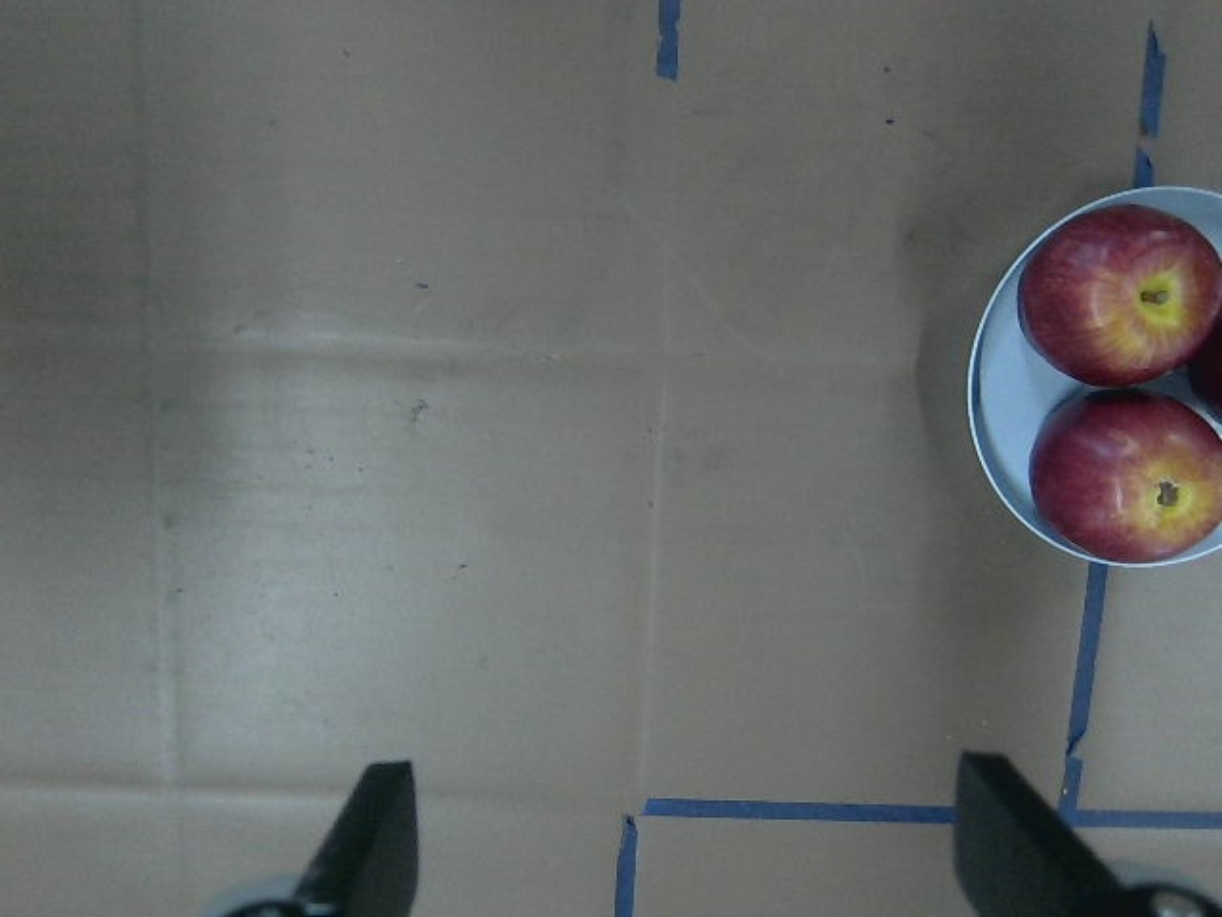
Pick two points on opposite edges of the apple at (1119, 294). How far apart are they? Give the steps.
True size ≈ 7.7 cm
Opposite edges: (1119, 205), (1119, 384)
Size in pixels = 384 - 205 = 179 px
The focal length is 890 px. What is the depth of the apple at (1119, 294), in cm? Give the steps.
Distance from the camera = focal length × true size / size in pixels = 890 × 7.7 / 179 = 38.3 cm
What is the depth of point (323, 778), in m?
0.463
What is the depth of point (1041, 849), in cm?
11.5
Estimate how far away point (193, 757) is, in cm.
46.0
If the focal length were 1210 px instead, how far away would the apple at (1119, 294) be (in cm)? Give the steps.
Distance from the camera = focal length × true size / size in pixels = 1210 × 7.7 / 179 = 52.1 cm
